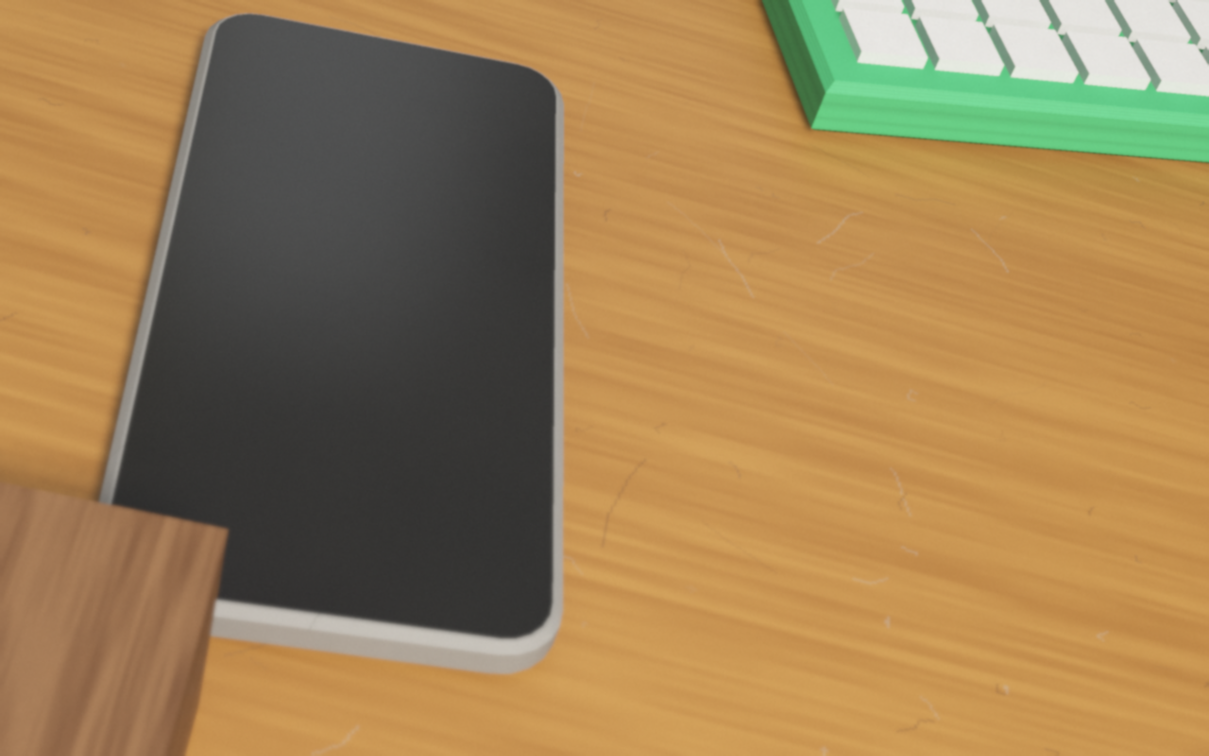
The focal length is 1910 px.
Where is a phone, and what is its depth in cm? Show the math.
Pixel: (361, 347)
Edges: (144, 307), (562, 387)
Size in the image = √((562 − 144)² + (387 − 307)²) = 426 px
Real size ≈ 7.3 cm
Depth = focal length × real size ÷ size in the image = 1910 × 7.3 ÷ 426 = 32.7 cm
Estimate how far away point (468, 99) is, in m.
0.389
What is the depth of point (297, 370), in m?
0.325
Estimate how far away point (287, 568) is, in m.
0.295
